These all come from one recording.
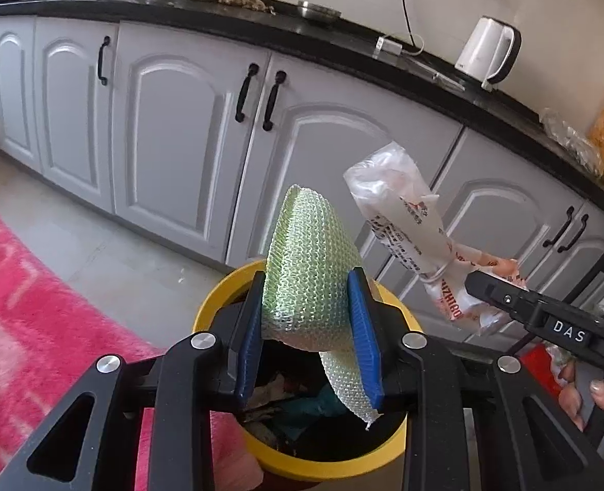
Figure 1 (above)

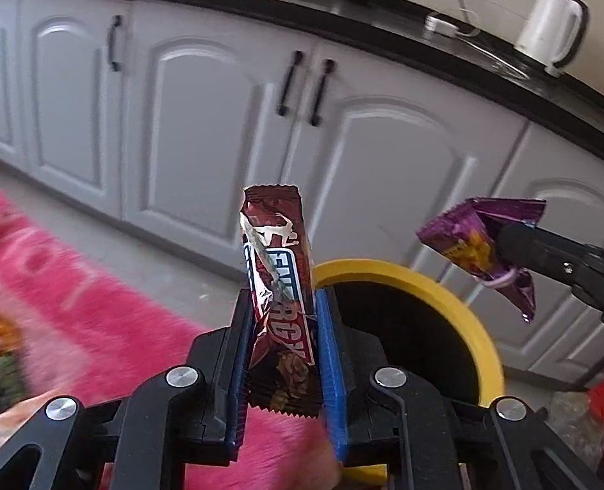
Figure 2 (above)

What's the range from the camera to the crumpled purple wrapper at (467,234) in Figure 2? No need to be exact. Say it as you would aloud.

Seven inches

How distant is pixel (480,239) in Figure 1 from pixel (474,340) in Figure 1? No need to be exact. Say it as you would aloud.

Seventeen inches

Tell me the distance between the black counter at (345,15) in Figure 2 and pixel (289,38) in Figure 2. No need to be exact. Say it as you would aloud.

Four inches

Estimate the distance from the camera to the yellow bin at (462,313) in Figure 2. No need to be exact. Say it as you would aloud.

Eighteen inches

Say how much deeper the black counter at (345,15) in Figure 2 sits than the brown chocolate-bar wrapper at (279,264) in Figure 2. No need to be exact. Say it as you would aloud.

Eighteen inches

